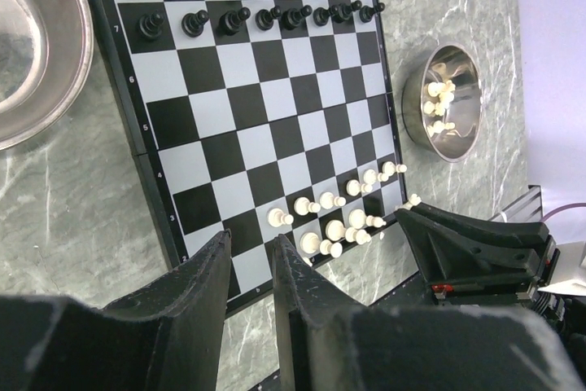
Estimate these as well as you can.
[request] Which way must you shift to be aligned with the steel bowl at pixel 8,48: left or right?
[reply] Going by the photo, left.
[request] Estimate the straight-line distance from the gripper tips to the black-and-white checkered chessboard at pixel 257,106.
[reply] It's 6.4 inches.
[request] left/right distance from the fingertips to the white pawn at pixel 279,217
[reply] That's 0.7 inches right.
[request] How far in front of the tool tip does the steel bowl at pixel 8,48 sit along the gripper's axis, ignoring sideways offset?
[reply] About 4.5 inches along the axis.
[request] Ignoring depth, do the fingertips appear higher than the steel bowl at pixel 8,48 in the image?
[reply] No.
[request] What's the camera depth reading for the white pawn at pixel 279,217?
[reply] Roughly 11.8 inches from the viewpoint.
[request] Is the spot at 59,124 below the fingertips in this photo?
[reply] No.
